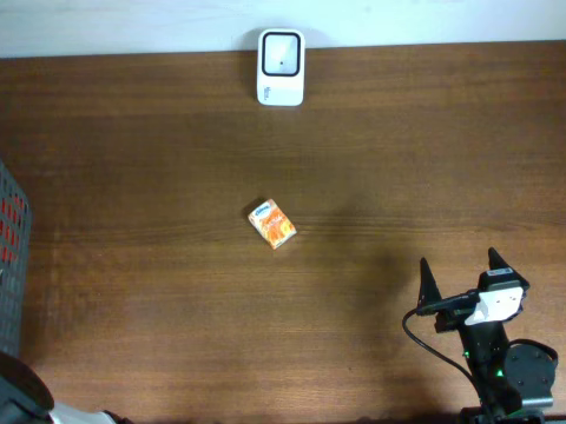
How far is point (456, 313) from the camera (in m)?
0.696
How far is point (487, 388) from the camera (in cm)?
66.6
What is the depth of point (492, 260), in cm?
76.7
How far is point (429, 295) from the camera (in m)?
0.709
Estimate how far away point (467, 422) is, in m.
0.703
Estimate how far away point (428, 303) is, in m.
0.703
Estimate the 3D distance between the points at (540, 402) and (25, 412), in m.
0.515
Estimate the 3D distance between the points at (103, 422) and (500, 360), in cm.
47.8
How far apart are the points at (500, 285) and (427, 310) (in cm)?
12.9
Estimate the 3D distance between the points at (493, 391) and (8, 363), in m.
0.540
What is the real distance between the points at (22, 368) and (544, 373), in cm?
53.8
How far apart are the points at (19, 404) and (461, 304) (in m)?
0.520
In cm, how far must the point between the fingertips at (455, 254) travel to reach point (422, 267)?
5.3
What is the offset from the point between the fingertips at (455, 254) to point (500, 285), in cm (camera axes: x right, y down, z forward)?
6.2, 4.3, -0.6
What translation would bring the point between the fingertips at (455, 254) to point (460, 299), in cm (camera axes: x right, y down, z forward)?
-1.5, 5.3, -6.6
